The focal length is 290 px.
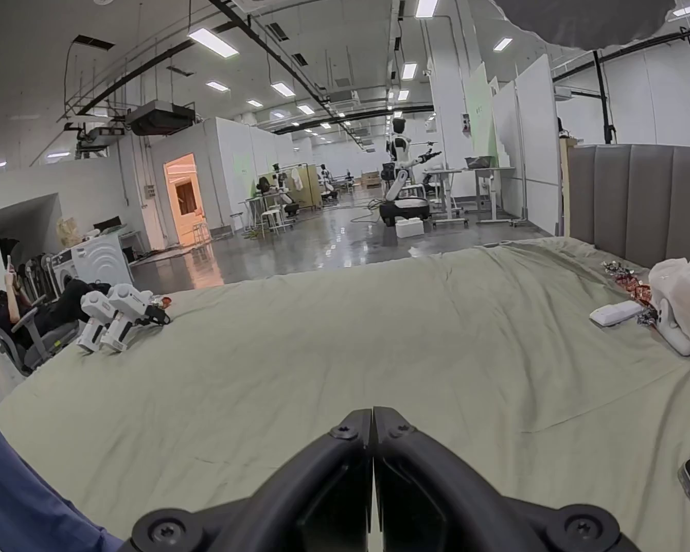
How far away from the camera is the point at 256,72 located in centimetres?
601.5

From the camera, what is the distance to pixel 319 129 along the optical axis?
683.9 centimetres

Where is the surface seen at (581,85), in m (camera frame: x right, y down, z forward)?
(6.285, -5.419, 5.074)

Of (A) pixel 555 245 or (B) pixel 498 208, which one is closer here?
(A) pixel 555 245

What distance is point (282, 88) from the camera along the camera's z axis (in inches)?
250.33

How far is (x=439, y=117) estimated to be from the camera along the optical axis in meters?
4.935

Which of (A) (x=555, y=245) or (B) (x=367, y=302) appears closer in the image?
(B) (x=367, y=302)

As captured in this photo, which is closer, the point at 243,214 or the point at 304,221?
the point at 304,221

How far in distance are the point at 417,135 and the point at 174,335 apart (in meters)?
7.106

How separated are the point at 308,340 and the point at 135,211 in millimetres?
7765

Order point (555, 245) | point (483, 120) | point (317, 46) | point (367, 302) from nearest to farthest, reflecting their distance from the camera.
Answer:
point (367, 302) → point (555, 245) → point (483, 120) → point (317, 46)

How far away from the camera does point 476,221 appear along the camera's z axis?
3.578 m

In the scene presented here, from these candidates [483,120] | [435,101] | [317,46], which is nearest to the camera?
[483,120]

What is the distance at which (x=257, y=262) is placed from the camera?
3.746 m

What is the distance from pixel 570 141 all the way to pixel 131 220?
8.315 meters

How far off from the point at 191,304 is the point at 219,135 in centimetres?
668.2

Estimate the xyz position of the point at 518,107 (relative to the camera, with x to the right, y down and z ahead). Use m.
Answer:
(1.865, -1.915, 2.516)

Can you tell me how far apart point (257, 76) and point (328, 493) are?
8.270m

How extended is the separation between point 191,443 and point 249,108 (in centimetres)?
839.6

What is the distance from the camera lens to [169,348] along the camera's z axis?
0.660 m

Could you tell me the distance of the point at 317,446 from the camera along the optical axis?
0.246 feet

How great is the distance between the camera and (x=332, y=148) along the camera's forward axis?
6.917 m

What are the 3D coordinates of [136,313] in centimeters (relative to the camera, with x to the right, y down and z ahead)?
(-65.0, 10.7, 76.1)
